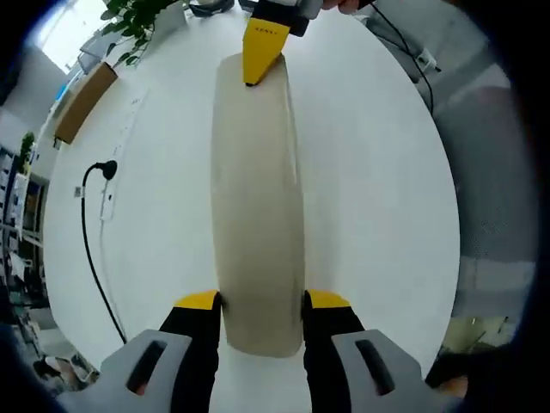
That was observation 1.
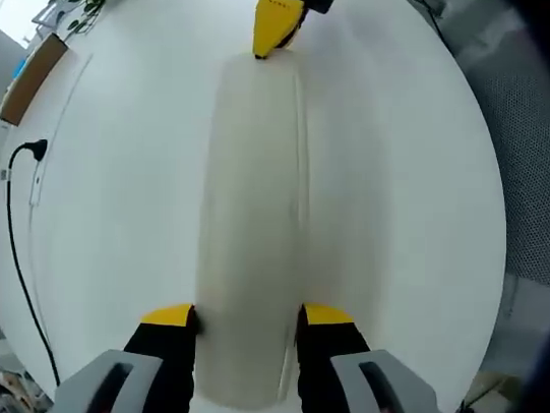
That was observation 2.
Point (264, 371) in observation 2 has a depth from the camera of 3 inches.
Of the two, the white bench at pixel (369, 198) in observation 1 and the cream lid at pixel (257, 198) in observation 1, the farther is the white bench.
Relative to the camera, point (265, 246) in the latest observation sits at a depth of 4 inches.
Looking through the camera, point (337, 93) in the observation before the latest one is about 9 inches away.
